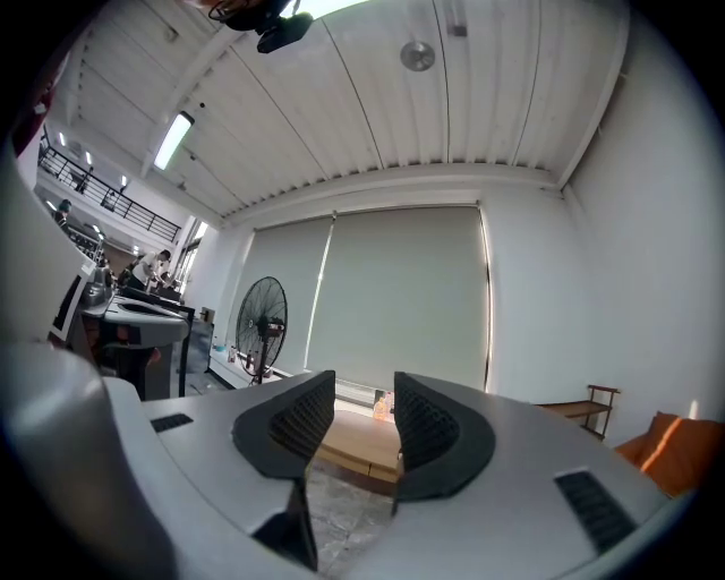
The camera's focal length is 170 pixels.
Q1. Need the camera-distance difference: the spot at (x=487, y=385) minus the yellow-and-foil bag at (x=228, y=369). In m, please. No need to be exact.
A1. I'd need a view that shows the yellow-and-foil bag, and this one doesn't.

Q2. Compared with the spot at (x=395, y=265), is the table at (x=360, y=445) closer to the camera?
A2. yes

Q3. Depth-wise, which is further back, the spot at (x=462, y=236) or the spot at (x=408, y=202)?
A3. the spot at (x=408, y=202)

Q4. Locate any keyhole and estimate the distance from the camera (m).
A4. I can't find the keyhole in this picture.

